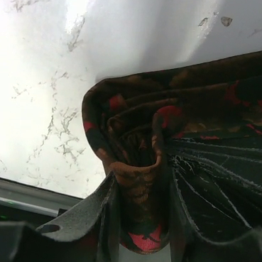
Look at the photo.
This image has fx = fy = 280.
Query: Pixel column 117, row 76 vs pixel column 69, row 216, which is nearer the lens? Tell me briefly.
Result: I'd say pixel column 69, row 216.
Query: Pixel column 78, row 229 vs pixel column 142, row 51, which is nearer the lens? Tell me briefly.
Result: I'd say pixel column 78, row 229.
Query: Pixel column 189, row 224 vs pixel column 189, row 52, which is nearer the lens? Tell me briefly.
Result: I'd say pixel column 189, row 224.
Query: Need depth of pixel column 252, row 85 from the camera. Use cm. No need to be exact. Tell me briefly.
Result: The depth is 15 centimetres.
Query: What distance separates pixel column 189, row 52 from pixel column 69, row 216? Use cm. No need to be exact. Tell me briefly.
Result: It's about 11 centimetres.
